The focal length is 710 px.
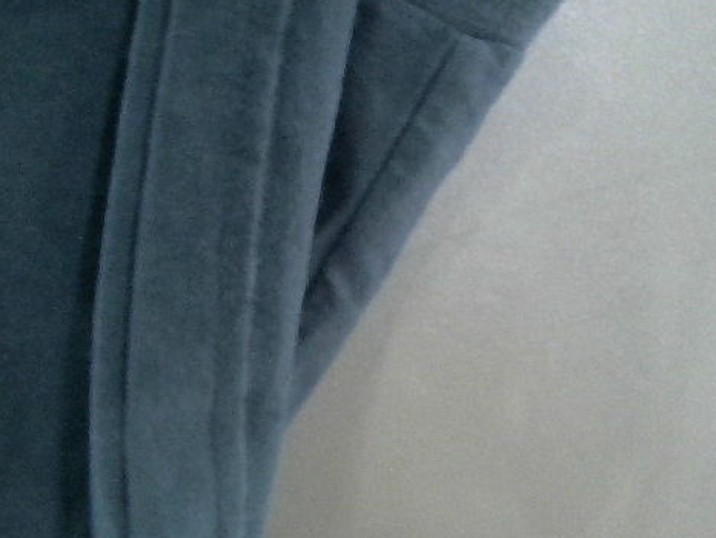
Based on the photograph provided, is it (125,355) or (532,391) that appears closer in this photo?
(125,355)

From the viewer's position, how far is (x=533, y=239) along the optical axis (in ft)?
0.531

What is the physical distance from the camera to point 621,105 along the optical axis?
16.8cm

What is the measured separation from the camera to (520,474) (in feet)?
0.522

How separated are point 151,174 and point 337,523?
0.267 feet

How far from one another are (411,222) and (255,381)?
4.6 cm

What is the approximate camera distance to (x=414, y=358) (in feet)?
0.507

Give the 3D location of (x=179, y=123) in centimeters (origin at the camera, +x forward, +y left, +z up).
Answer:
(13.8, 3.5, 2.8)

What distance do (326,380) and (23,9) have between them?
0.312ft

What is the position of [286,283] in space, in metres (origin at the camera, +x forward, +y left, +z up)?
(0.141, 0.014, -0.003)

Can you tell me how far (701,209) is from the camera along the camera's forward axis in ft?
0.562

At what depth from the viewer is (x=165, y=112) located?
13.8 centimetres

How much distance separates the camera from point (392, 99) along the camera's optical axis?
0.146 metres

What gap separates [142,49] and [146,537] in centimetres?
9.5

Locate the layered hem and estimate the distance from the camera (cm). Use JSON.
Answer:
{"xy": [191, 303], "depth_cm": 13.7}

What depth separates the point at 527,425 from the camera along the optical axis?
16.0 centimetres
